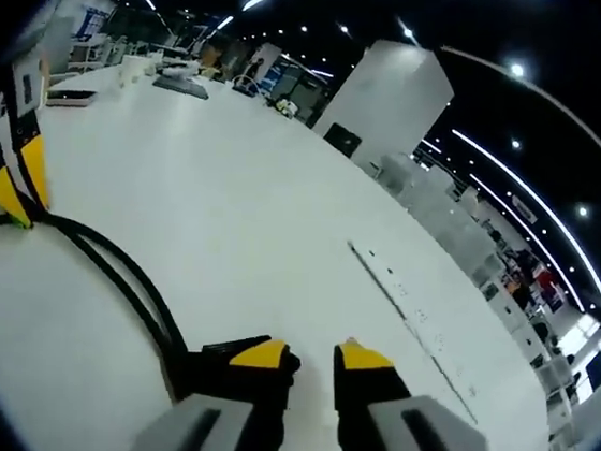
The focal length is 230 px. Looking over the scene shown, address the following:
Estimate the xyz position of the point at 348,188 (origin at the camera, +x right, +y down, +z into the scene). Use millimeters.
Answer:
(114, -89, 528)

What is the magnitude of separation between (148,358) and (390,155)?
271.2cm

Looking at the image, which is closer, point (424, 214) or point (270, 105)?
point (424, 214)

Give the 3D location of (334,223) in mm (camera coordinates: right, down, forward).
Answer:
(47, -2, 310)

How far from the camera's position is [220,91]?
2.834 feet

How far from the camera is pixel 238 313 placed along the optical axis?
126mm

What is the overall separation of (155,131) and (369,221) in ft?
1.28

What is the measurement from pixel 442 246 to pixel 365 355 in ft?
2.79

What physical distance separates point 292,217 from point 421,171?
7.597ft

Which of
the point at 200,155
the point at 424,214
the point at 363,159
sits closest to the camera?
the point at 200,155

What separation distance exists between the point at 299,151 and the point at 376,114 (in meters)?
2.45

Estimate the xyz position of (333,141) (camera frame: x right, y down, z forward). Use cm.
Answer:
(39.6, -104.2, 263.1)

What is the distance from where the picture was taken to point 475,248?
65.1 centimetres

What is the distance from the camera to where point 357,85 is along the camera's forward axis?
104.82 inches

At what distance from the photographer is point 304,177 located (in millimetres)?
406

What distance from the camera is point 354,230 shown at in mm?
332

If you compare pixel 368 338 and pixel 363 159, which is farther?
pixel 363 159

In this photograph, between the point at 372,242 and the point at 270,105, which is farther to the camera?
the point at 270,105

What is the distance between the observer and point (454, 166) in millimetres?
4491

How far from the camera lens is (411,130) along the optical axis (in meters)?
2.64

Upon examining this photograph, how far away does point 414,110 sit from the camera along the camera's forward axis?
2.45 meters

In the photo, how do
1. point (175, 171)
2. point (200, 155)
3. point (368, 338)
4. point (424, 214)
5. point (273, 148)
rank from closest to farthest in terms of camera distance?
point (368, 338) → point (175, 171) → point (200, 155) → point (273, 148) → point (424, 214)

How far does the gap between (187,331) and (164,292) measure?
0.03m
